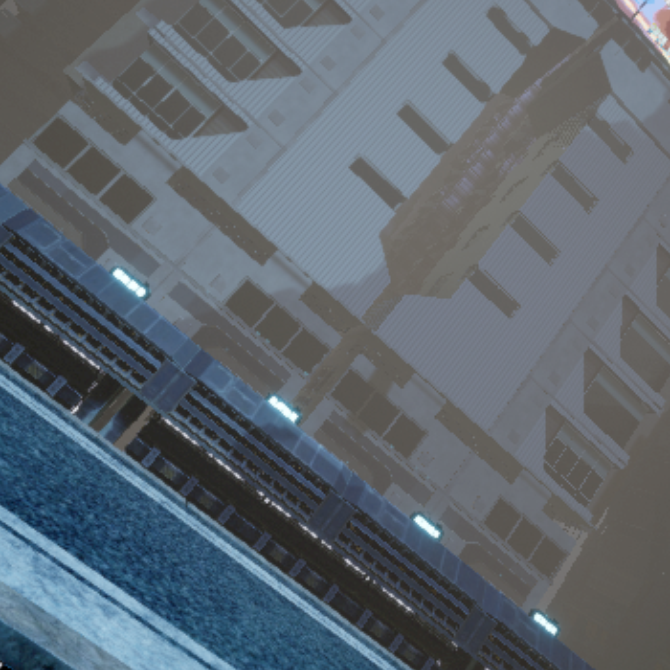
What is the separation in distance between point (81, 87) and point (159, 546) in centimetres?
4711

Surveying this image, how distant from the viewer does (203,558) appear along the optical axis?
5508 millimetres

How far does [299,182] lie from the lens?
44.9m

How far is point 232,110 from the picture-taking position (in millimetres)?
44059

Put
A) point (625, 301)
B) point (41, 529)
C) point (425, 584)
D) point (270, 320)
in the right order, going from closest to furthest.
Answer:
point (41, 529)
point (425, 584)
point (270, 320)
point (625, 301)

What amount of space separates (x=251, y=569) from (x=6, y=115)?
192 feet

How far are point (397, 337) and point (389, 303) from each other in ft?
12.9

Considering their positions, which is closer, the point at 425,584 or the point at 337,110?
the point at 425,584

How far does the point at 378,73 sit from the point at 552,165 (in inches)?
665

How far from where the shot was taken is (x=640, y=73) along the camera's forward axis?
52.8 metres

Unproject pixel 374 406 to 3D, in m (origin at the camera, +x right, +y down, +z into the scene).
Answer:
(3.04, 5.36, 45.59)

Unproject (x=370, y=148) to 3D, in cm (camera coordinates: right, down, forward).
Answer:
(281, -1415, 4639)

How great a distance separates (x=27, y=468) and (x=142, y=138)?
4206cm

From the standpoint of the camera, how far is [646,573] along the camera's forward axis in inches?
1991

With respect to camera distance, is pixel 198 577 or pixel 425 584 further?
pixel 425 584

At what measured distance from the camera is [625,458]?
5025 cm

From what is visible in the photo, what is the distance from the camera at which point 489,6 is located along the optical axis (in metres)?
49.5

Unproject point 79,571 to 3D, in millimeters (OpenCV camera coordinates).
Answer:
(-1342, 1253, 3345)

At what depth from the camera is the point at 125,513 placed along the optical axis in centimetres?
500

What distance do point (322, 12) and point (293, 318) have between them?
23.5 meters

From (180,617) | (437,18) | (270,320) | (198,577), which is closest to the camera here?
(180,617)

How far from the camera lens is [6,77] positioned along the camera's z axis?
5414 cm

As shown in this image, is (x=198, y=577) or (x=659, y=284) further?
(x=659, y=284)
